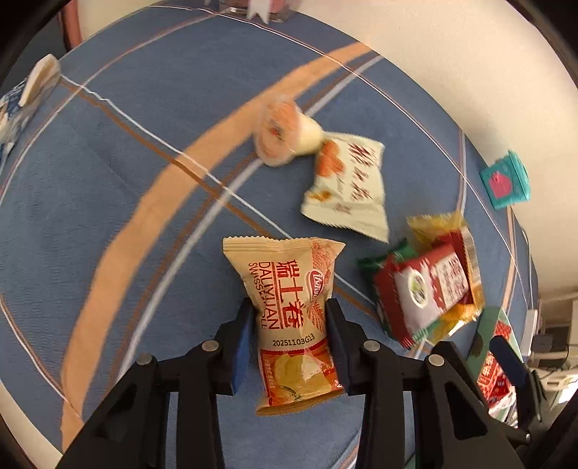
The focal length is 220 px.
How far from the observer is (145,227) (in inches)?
4.51

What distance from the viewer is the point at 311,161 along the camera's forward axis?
154 mm

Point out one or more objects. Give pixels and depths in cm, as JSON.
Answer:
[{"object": "tan Swiss-roll packet", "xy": [285, 267], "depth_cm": 10.3}]

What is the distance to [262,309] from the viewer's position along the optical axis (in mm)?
98

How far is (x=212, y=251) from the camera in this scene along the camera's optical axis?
0.409ft

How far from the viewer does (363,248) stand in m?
0.15

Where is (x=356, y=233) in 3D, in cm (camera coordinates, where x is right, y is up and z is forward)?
(4.9, 1.0, 15.4)

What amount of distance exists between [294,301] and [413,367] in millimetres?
59

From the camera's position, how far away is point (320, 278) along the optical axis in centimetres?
10.7

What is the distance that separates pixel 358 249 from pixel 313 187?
2.14 inches

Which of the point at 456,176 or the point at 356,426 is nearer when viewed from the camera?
the point at 356,426

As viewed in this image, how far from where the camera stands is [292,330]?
95 mm

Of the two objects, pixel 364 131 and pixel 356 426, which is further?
pixel 364 131

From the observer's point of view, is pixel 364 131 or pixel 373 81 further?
pixel 373 81

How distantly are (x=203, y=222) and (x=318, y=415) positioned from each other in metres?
0.15

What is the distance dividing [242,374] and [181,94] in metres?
0.20

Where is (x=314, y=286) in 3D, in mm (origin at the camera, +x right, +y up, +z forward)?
(12, -18, 103)

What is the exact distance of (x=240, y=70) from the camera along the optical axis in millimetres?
156
